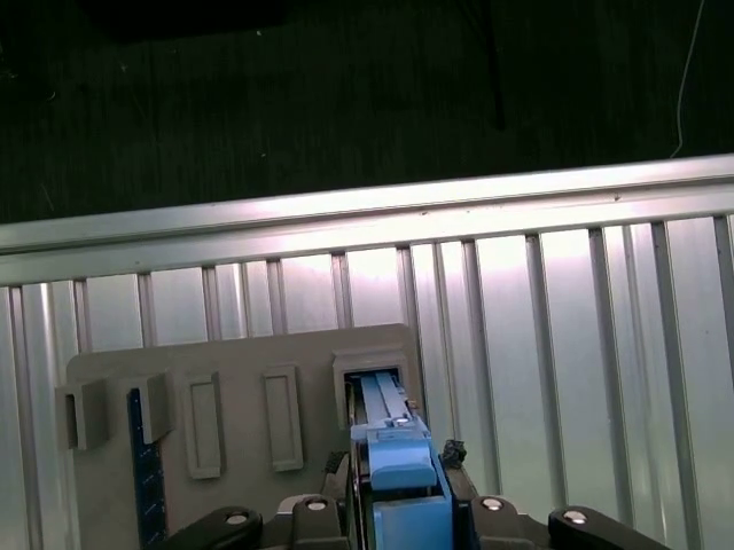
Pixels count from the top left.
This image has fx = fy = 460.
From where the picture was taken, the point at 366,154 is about 110.2 cm away.
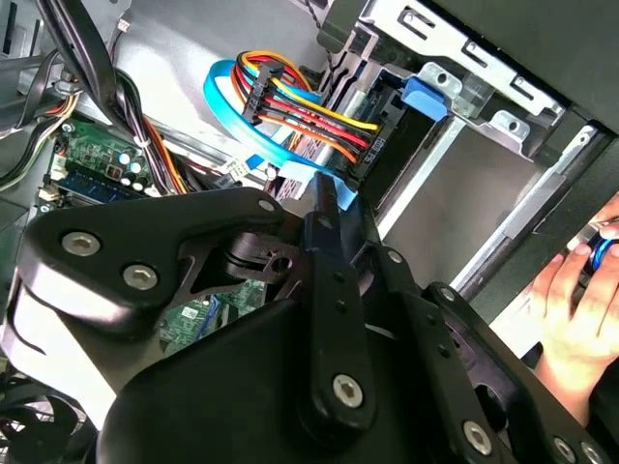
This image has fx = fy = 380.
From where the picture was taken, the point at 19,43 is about 25.1 cm away.
